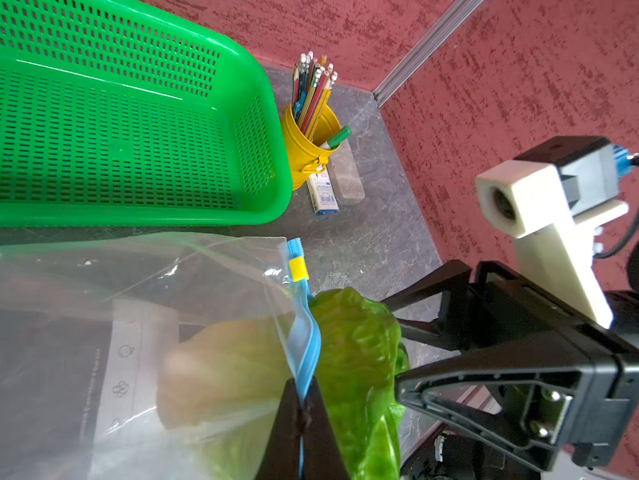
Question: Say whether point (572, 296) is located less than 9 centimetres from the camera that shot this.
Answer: Nope

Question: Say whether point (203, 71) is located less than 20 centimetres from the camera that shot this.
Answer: Nope

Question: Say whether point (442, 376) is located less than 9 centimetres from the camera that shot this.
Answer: Nope

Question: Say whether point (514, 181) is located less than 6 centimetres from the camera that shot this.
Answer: Nope

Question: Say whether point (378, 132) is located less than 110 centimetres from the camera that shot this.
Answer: Yep

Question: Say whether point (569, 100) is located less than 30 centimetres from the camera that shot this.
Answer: Nope

